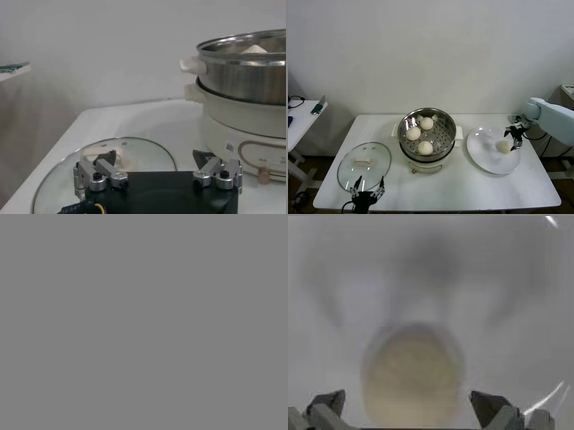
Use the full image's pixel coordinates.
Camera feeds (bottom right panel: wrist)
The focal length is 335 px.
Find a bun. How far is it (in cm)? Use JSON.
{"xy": [412, 376], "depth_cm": 28.9}
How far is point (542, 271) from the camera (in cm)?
29.8
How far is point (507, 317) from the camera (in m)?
0.298
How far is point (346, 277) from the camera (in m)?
0.290
